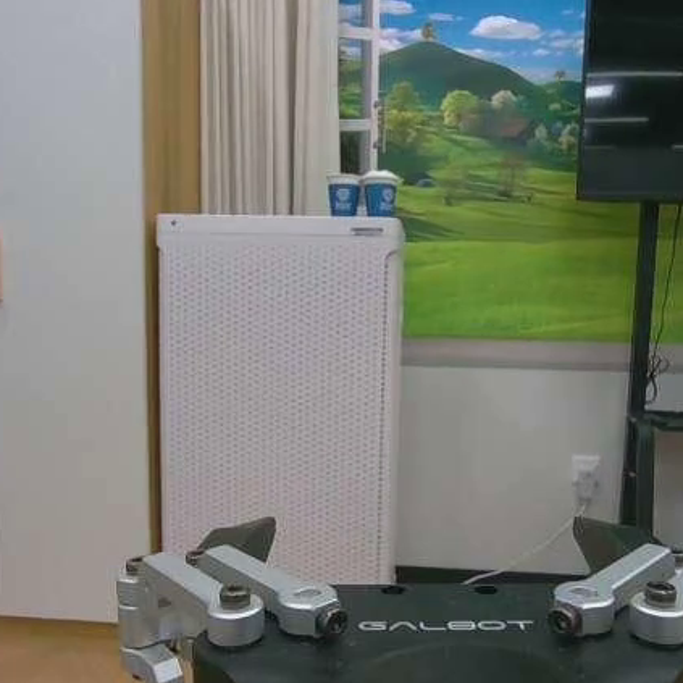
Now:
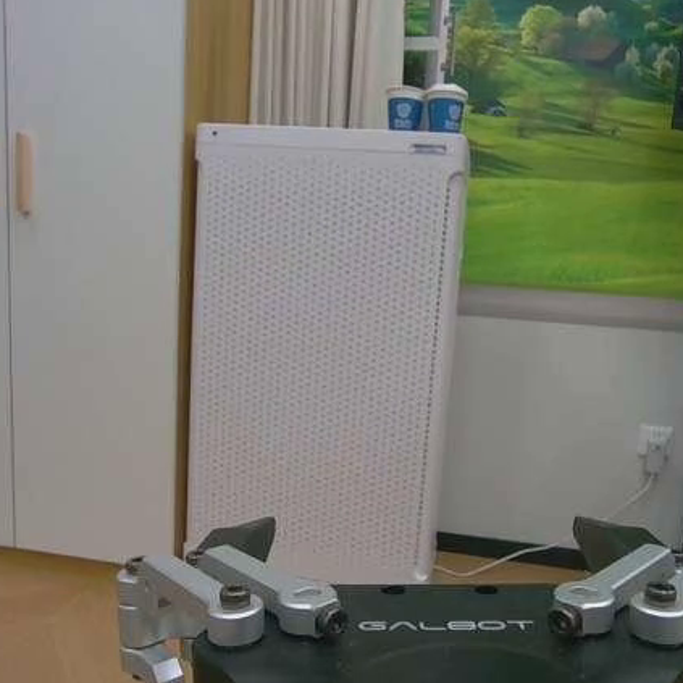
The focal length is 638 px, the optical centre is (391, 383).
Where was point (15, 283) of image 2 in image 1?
out of view
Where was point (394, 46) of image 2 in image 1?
[331, 131]
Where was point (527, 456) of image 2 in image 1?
[473, 489]
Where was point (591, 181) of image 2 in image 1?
[513, 242]
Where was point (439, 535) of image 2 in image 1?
[398, 568]
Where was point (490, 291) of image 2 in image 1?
[430, 343]
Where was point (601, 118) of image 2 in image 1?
[518, 186]
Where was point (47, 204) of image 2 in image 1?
[18, 291]
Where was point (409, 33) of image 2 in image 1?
[343, 115]
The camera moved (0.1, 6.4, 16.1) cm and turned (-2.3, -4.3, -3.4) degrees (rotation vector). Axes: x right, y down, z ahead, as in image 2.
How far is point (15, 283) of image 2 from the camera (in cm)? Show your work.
Match in image 1: out of view, so can't triangulate
Depth ≈ 139.6 cm
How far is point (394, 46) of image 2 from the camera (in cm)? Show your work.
Match in image 1: (331, 131)
Lens distortion: small
With the camera's turn undone = (331, 131) rotated by (2.3, 4.3, 3.4) degrees = (394, 100)
Disparity in y = 100 − 46 = 54 px
Pixels from centre = 100 − 383 = -283 px
Depth = (focal length × move down − pixels from centre × move ahead) ÷ disparity = (638 × 6.4 − (-283) × 16.1) ÷ 54 = (4083.2 − (-4556.3)) ÷ 54 = 8639.5 ÷ 54 = 160.0 cm
